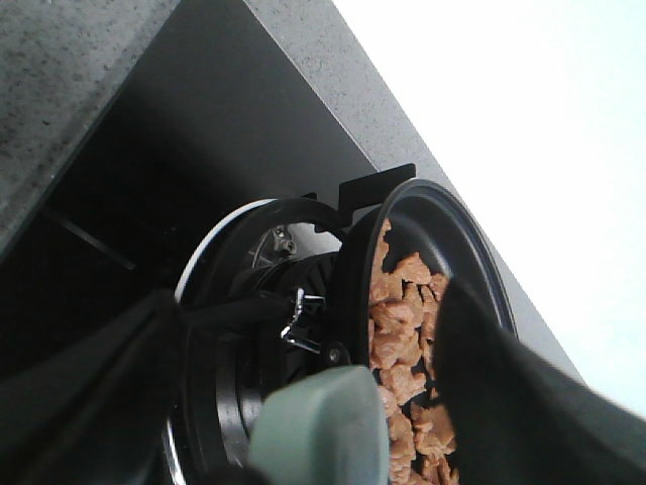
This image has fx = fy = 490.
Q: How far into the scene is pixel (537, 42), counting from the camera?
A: 14.8 in
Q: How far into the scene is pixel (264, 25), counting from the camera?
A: 12.5 in
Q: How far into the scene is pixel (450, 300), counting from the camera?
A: 4.4 in
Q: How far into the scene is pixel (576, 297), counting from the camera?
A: 25.0 in
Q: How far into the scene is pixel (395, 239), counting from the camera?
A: 9.7 in
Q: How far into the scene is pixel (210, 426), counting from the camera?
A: 7.5 in
